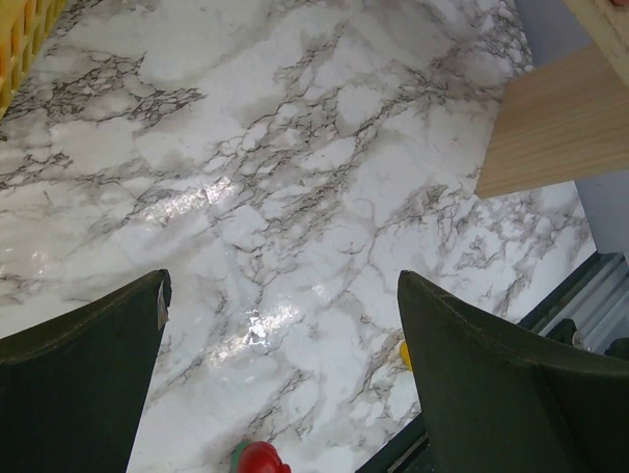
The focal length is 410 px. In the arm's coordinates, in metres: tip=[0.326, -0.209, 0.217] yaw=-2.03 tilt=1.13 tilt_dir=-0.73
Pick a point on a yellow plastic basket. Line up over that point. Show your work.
Yellow plastic basket: at (11, 9)
Spot straight below the gripper: (166, 293)
Offset right in the image ≈ -0.103 m
Offset up in the image ≈ 0.122 m
Image right, in the arm's axes = (cos(yaw), sin(yaw)) = (cos(-2.03), sin(-2.03)) = (-0.443, -0.896)
Image up, in the arm's axes = (-sin(yaw), cos(yaw)) = (0.896, -0.443)
Move = offset right × image right + offset up × image up = -0.103 × (-0.443, -0.896) + 0.122 × (0.896, -0.443) = (0.155, 0.038) m
Goal = tip + move = (0.326, -0.209) + (0.155, 0.038) = (0.481, -0.171) m
Distance to move = √(0.155² + 0.038²) = 0.160 m
Lined up already (within 0.02 m)? 0.160 ≥ 0.02, so no
